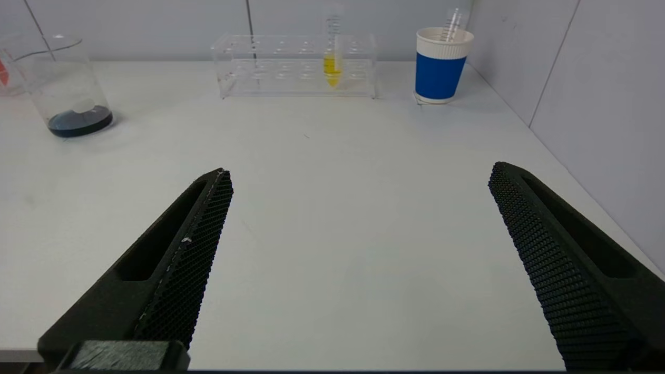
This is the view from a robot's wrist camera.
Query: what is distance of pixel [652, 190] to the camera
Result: 271 millimetres
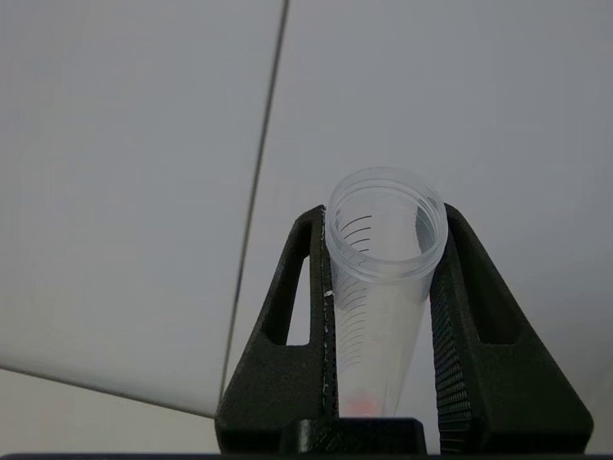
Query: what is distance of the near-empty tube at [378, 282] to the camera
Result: 136 millimetres
